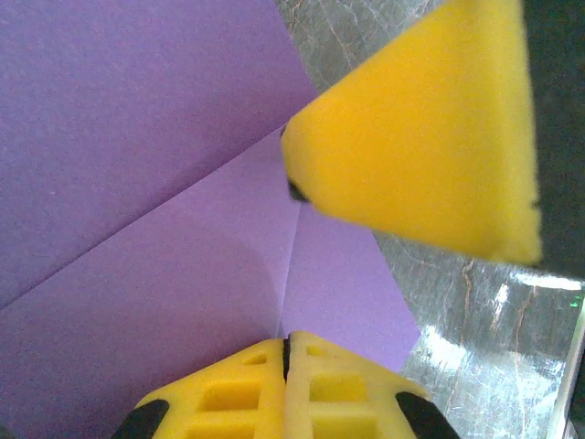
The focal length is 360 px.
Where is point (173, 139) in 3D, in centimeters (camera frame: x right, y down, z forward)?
(-2.5, -1.8, 7.8)

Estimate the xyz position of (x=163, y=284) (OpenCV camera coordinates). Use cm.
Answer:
(-2.7, 1.4, 7.6)

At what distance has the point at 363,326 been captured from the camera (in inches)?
4.52

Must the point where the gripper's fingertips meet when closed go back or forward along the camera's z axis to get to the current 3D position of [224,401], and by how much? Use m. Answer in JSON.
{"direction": "back", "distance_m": 0.022}

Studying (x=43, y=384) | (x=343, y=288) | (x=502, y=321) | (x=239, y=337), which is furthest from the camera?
(x=502, y=321)

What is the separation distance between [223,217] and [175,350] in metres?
0.031

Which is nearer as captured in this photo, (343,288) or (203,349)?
(203,349)

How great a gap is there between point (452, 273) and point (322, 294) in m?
0.075

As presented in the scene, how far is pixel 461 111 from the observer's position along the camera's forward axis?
42 mm

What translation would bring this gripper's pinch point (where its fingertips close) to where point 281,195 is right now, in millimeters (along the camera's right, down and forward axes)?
(-3, -41, 2)

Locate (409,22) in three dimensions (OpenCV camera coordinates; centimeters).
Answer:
(4.6, -7.4, 13.4)

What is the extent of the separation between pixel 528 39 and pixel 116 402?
0.088 meters

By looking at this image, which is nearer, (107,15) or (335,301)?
(107,15)

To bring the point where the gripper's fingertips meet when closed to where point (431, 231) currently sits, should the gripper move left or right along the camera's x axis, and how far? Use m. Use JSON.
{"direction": "right", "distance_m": 0.018}

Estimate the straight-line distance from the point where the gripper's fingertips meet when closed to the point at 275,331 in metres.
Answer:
0.007

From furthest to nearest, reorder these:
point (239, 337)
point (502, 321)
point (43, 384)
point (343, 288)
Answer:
point (502, 321) → point (343, 288) → point (239, 337) → point (43, 384)

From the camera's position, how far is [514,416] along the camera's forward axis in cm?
18.8

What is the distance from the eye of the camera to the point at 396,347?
0.125m

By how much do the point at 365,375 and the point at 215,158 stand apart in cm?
5.7

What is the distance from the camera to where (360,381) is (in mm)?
69

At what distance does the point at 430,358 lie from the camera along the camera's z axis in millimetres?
140

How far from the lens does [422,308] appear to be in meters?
0.137

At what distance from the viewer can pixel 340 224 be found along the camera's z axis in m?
0.109

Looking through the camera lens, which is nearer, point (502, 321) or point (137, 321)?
point (137, 321)

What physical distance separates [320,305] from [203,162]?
53 mm

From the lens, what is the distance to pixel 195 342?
80 mm

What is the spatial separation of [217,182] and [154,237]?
0.019 metres
